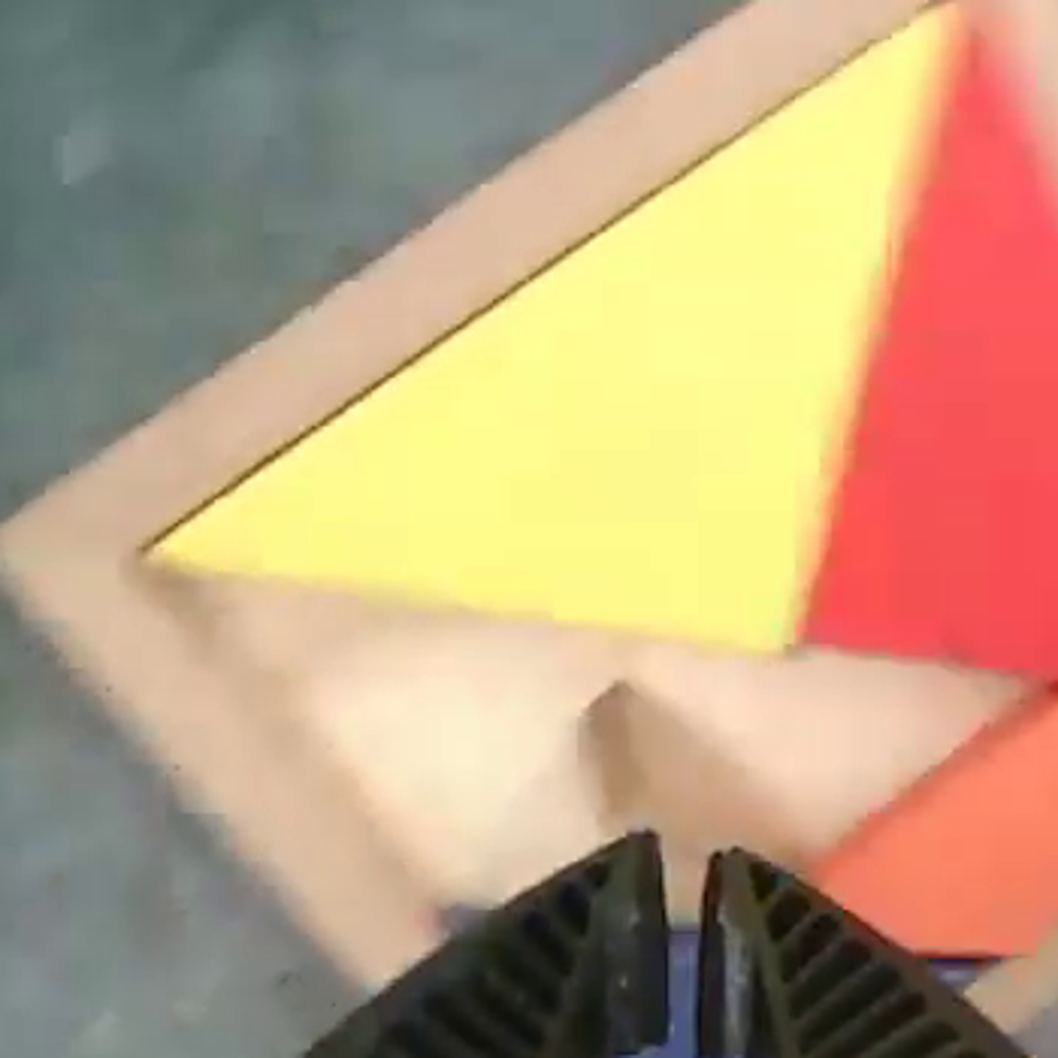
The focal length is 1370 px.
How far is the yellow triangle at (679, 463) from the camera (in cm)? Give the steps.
Actual size: about 5.0 cm
Opposite edges: (545, 269), (793, 627)
Size in pixels = sqrt((793 - 545)^2 + (627 - 269)^2) = 436 px
Depth = focal length * actual size / size in pixels = 1370 * 5.0 / 436 = 15.7 cm
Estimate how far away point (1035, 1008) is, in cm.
19.2
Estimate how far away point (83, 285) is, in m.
0.15
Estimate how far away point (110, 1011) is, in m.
0.17
